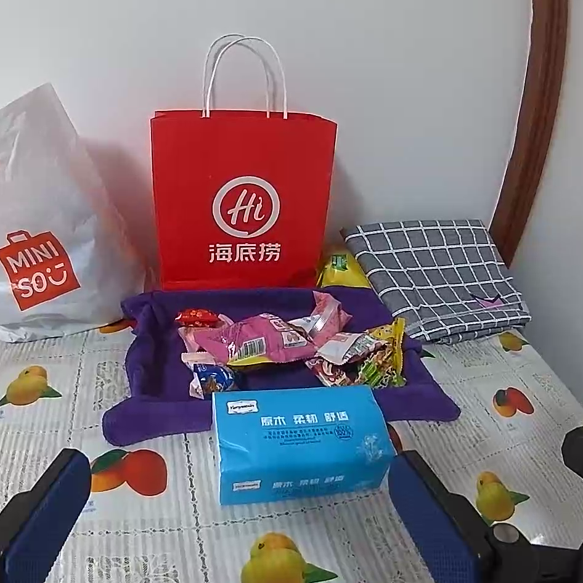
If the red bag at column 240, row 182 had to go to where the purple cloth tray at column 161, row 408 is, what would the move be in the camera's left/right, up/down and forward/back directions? 7.6 cm to the left, 25.6 cm down and 6.9 cm back.
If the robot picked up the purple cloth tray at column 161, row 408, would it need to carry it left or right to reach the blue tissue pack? Right.
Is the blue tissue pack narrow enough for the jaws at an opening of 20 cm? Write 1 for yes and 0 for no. 1
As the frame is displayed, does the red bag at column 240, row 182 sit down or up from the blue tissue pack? Up.
